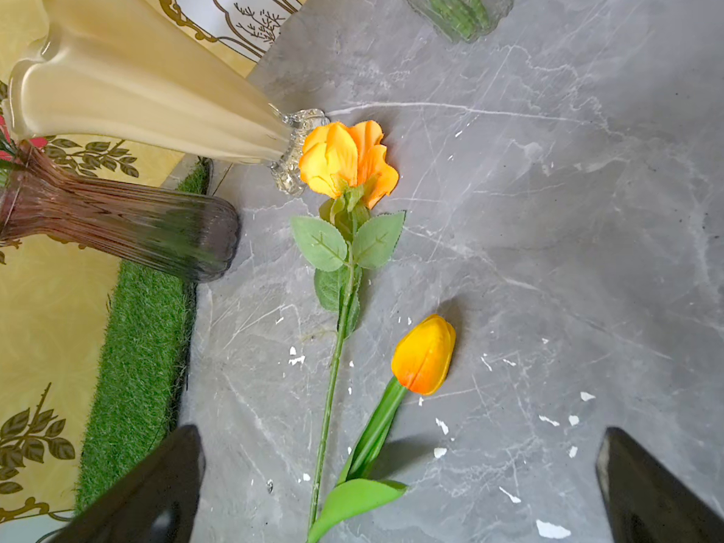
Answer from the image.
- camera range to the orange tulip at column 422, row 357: 239 millimetres
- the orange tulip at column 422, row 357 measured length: 44 millimetres
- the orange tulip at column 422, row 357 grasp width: 31 millimetres
